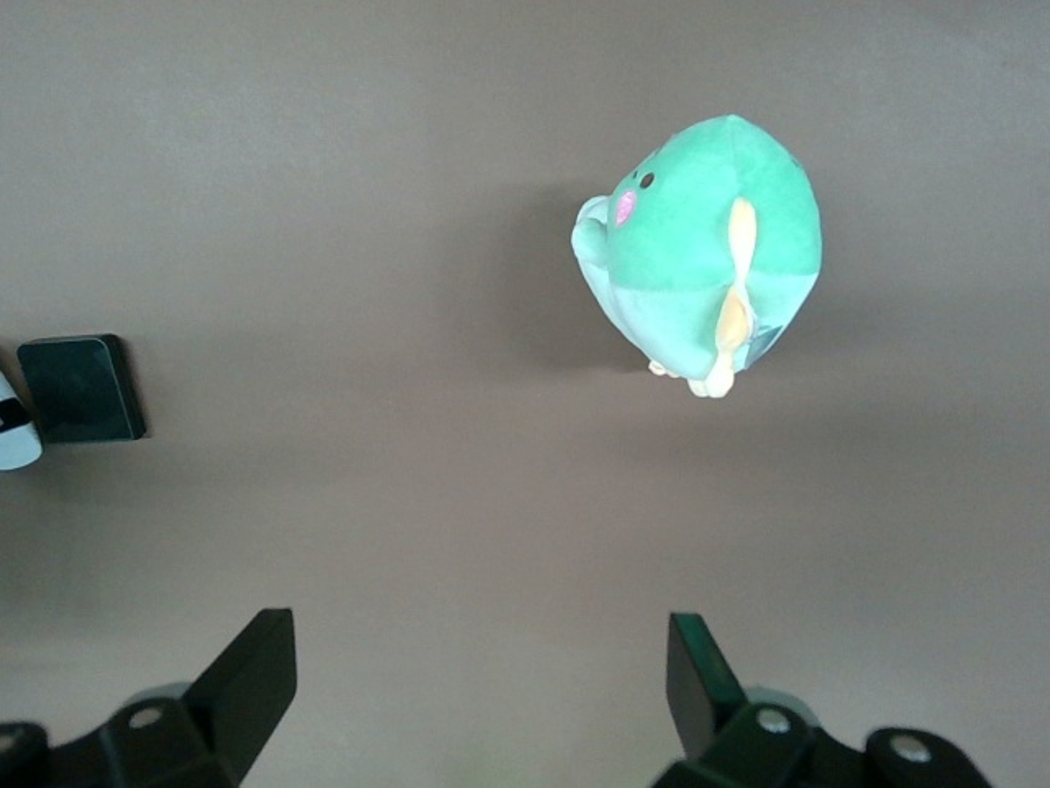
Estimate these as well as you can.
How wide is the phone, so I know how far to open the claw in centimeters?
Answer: 7.8
